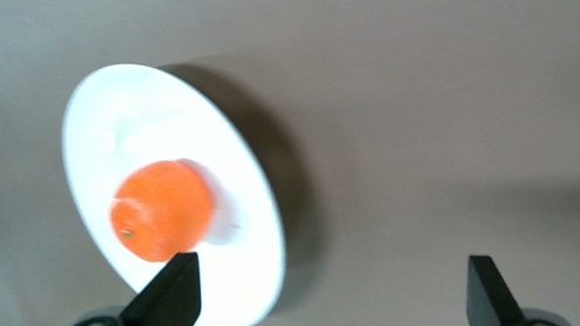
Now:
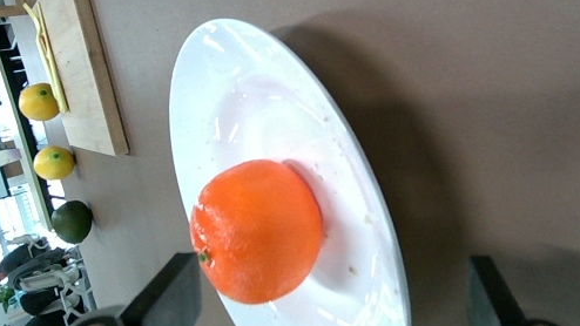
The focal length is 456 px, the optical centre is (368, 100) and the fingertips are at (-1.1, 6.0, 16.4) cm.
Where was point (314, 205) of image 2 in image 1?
[204, 187]
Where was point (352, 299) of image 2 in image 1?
[236, 246]
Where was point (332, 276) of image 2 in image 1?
[222, 232]
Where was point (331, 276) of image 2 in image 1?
[219, 235]
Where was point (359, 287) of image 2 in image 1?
[243, 236]
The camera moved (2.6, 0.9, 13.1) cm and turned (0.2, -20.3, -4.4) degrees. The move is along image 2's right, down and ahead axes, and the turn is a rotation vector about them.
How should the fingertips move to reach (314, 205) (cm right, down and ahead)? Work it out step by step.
Same point in image 1: (204, 187)
Lens distortion: small
With the camera's turn undone = (204, 187) rotated by (-0.2, 20.3, 4.4) degrees = (366, 177)
Disparity in x = 366 - 314 = 52 px
Pixels from centre = 366 - 368 = -2 px
Depth = (focal length · move right - pixels from centre · move ahead) / disparity = (456 · 2.6 - (-2) · 13.1) / 52 = (1185.6 - (-26.2)) / 52 = 1211.8 / 52 = 23.3 cm
Right of the camera = (x - centre x) · depth / focal length = (314 - 368) · 23.3 / 456 = -2.8 cm
Down from the camera = (y - centre y) · depth / focal length = (205 - 100) · 23.3 / 456 = 5.4 cm
Offset = (right, down, depth) - fingertips = (-2.8, 5.4, 23.3) - (-1.1, 6.0, 16.4) = (-1.7, -0.6, 6.9) cm
Between the fingers? no
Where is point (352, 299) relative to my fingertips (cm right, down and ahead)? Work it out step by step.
Same point in image 1: (236, 246)
Lens distortion: small
With the camera's turn undone = (236, 246) rotated by (-0.2, 20.3, 4.4) degrees = (391, 238)
Disparity in y = 238 - 299 = -61 px
Pixels from centre = 238 - 100 = 138 px
Depth = (focal length · move down - pixels from centre · move ahead) / disparity = (456 · 0.9 - 138 · 13.1) / (-61) = (410.4 - 1807.8) / (-61) = -1397.4 / (-61) = 22.9 cm
Right of the camera = (x - centre x) · depth / focal length = (352 - 368) · 22.9 / 456 = -0.8 cm
Down from the camera = (y - centre y) · depth / focal length = (299 - 100) · 22.9 / 456 = 10.0 cm
Offset = (right, down, depth) - fingertips = (-0.8, 10.0, 22.9) - (-1.1, 6.0, 16.4) = (0.3, 4.0, 6.5) cm
Between the fingers? no
